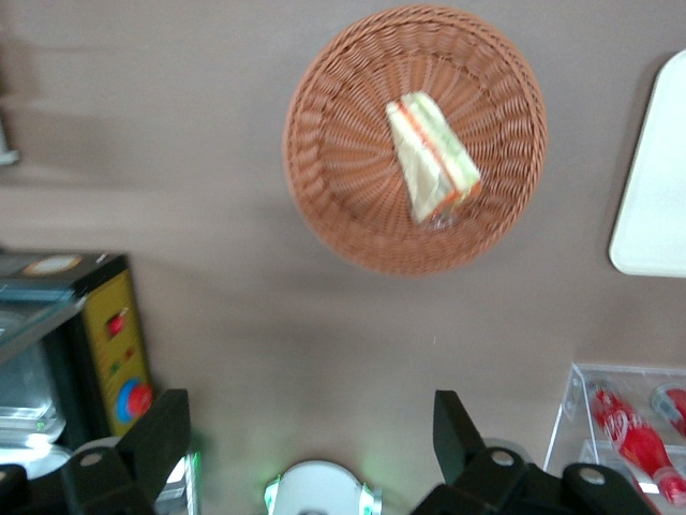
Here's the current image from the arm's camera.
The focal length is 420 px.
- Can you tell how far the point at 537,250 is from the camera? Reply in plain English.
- It's roughly 55.2 cm from the lens.
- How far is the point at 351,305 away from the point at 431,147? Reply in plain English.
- That's roughly 25.7 cm.
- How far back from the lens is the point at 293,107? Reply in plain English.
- It's roughly 45.9 cm from the lens.
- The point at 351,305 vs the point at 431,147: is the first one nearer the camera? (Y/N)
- N.
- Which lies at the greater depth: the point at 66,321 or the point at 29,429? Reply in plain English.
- It would be the point at 29,429.
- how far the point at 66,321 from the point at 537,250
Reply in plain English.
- Around 58.8 cm, point to point.
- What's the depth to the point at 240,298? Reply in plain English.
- Around 60.2 cm.
